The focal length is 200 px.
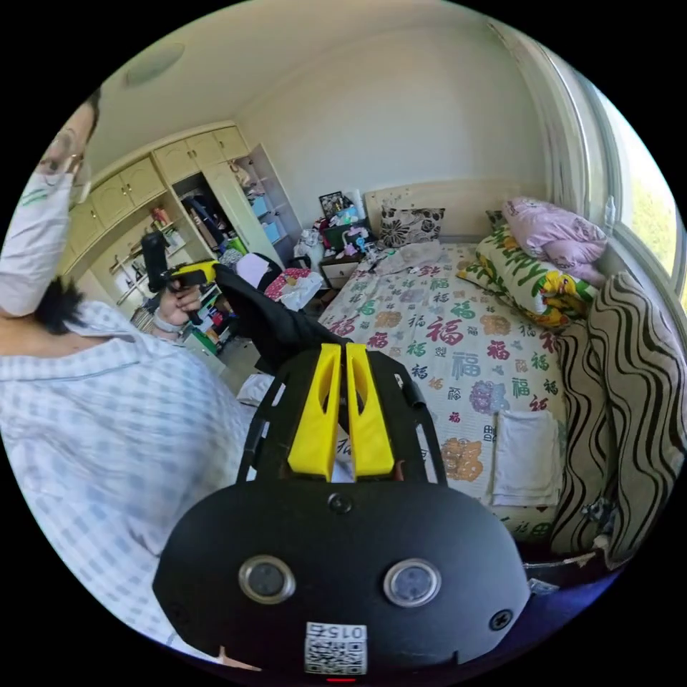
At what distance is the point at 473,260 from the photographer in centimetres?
116.3

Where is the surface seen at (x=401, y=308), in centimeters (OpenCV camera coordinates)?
(31.7, -23.9, 111.0)

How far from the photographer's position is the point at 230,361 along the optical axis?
2.108 m

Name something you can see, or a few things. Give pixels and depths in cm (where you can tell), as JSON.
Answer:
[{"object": "black short-sleeve shirt", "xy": [275, 325]}, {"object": "folded white cloth", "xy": [528, 458]}, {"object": "bed", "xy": [429, 336], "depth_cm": 90.1}]

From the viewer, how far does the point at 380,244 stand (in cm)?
163.9

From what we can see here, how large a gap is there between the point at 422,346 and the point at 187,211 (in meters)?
2.403

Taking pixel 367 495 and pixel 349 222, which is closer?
pixel 367 495

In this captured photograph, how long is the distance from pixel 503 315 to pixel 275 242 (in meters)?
2.622

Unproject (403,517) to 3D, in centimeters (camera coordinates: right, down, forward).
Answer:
(1.5, 4.4, 4.1)

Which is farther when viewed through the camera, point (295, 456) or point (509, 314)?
point (509, 314)

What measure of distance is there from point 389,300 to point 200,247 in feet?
6.486

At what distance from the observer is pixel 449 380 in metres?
0.726

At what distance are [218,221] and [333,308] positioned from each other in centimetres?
190.3

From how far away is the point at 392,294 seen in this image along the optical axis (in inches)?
48.51

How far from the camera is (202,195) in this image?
145.4 centimetres

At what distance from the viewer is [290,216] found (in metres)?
2.150

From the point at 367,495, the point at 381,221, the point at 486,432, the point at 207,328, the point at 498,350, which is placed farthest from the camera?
the point at 207,328

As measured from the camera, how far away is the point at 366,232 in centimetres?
173.1
